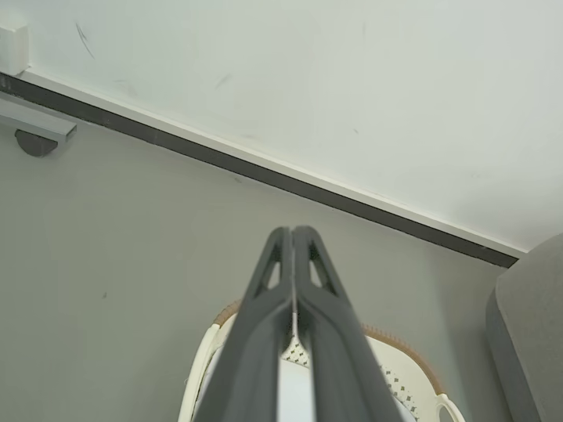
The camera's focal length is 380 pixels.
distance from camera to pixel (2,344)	0.465 metres.
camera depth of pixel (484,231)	0.906 metres.
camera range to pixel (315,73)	0.704 metres.
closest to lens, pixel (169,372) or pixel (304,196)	Pixel (169,372).
